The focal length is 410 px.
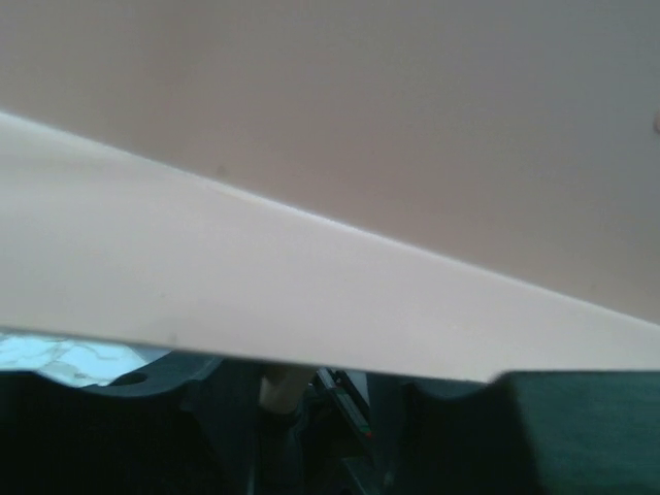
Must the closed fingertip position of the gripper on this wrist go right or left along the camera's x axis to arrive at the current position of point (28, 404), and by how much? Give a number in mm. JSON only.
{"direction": "left", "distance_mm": 21}

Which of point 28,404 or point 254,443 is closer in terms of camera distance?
point 28,404

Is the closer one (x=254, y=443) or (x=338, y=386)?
(x=254, y=443)

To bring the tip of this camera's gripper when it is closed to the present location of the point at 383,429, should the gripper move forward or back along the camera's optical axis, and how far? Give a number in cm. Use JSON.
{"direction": "back", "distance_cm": 6.1}

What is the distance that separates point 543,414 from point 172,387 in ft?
0.18

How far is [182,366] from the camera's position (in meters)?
0.08

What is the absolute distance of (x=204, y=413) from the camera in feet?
0.24

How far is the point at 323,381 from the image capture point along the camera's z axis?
0.19 metres

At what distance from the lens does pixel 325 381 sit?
0.616 ft

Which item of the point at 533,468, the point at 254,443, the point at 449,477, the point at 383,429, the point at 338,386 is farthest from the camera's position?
the point at 338,386

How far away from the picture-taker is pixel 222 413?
8.5 cm

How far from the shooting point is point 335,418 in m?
0.17

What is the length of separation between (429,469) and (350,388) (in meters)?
0.13

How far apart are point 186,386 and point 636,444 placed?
62 mm

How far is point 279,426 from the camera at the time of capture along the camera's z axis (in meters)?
0.16

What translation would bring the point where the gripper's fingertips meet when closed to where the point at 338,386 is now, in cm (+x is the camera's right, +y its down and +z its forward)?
(0.9, 4.2, 3.6)

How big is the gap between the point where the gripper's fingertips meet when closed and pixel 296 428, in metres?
0.05

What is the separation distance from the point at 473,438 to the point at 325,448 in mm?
139

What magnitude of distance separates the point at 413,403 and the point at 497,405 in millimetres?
22

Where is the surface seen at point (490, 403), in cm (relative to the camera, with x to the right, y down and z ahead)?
(1.5, 1.4, 3.8)

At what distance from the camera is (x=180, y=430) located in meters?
0.06

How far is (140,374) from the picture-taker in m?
0.08

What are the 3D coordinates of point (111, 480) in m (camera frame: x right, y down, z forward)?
(-0.028, 0.028, 0.050)

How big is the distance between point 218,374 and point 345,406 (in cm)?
10.4

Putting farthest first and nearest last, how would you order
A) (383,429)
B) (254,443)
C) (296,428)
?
(296,428)
(254,443)
(383,429)

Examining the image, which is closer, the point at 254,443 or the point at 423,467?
the point at 423,467

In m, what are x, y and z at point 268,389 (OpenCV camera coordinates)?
(-0.024, 0.051, 0.150)
